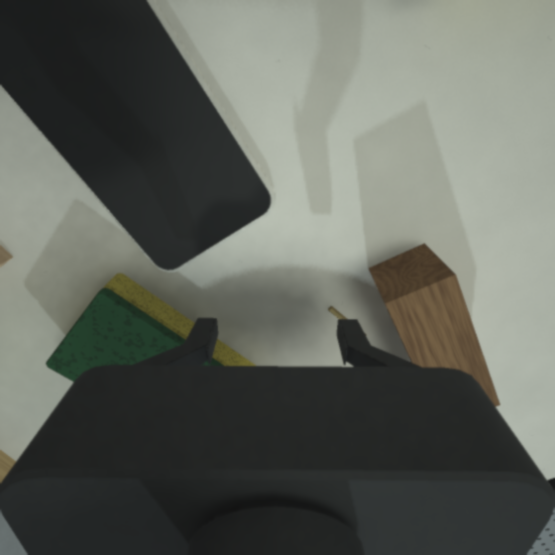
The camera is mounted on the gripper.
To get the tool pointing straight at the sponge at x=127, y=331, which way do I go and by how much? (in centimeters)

left 8.0 cm; down 1.0 cm

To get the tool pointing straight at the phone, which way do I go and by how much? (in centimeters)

left 6.4 cm; up 9.1 cm

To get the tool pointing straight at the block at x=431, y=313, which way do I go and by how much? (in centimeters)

right 7.1 cm; up 1.3 cm

